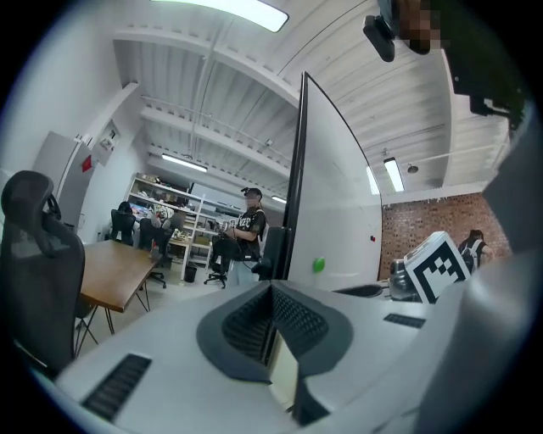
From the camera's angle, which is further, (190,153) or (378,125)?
(190,153)

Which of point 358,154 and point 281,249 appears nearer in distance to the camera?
point 281,249

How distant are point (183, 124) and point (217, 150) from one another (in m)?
1.13

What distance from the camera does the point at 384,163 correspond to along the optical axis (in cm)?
167.5

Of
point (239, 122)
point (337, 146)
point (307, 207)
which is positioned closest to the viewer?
point (307, 207)

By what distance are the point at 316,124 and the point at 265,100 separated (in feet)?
6.49

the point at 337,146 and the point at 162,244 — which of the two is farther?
the point at 162,244

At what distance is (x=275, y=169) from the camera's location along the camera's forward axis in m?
3.15

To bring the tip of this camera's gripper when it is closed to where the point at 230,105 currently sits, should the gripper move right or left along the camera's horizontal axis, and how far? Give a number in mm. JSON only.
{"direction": "left", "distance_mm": 710}

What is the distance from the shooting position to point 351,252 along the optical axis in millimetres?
389

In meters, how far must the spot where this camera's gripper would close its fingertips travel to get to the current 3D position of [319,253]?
0.18

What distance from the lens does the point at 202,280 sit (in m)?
2.52

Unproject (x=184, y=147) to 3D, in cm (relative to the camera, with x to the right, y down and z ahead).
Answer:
(-248.6, -193.7, 295.8)

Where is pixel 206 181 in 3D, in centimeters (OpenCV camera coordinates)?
(-231.1, -120.8, 413.5)

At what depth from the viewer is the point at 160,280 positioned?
1.67 metres

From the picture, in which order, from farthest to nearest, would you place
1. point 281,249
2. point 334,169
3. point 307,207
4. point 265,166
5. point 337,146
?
point 265,166, point 337,146, point 334,169, point 307,207, point 281,249

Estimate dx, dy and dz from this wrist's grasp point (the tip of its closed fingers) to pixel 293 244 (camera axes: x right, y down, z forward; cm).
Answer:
(2.6, -0.6, 9.6)

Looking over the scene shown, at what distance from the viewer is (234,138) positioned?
251.3cm

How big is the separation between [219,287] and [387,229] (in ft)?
14.86

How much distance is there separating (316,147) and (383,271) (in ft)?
13.30

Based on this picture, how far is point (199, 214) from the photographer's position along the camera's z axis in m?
3.49

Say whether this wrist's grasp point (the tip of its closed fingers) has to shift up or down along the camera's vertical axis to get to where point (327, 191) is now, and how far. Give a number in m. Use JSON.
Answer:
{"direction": "up", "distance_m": 0.114}

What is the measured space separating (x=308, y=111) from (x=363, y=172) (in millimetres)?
521

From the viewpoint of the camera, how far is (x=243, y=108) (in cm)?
174.5

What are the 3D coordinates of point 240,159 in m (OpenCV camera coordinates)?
(-0.883, -1.567, 3.330)

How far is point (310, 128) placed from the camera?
275 millimetres

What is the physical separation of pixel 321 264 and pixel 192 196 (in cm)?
410.7
